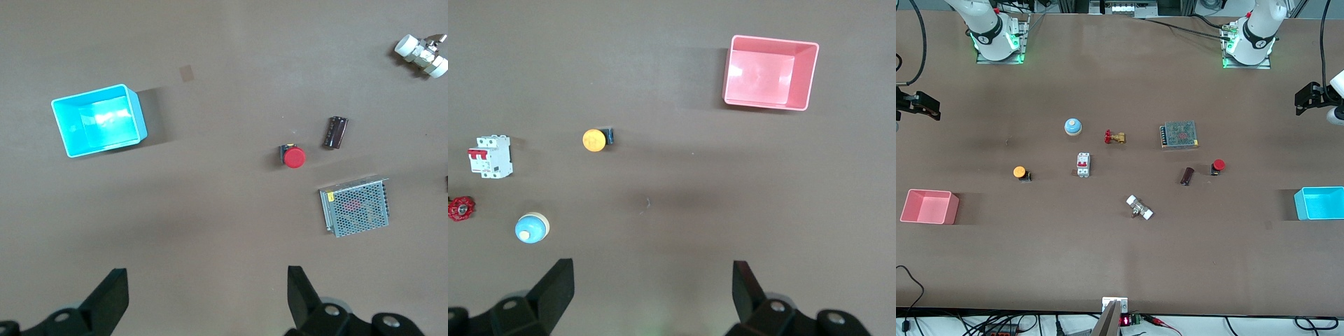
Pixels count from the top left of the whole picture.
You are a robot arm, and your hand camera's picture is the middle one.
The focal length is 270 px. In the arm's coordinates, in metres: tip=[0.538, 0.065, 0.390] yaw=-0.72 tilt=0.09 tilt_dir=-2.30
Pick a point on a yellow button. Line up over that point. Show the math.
Yellow button: pixel (594, 139)
Going straight down, the gripper lands at: (667, 157)
Gap right in the image ≈ -0.122 m
Gap up in the image ≈ 0.048 m
Image right, in the arm's axes = (cos(yaw), sin(yaw)) = (cos(-0.72), sin(-0.72)) = (0.752, -0.659)
Image up, in the arm's axes = (-sin(yaw), cos(yaw)) = (0.659, 0.752)
Move = gap right * image right + gap up * image up = -0.122 * (0.752, -0.659) + 0.048 * (0.659, 0.752) = (-0.060, 0.116) m
New position = tip + move = (0.538, 0.065) + (-0.060, 0.116) = (0.478, 0.181) m
Distance to move = sqrt((-0.060)^2 + 0.116^2) = 0.131 m
Lined up already (within 0.02 m)? 0.131 >= 0.02, so no
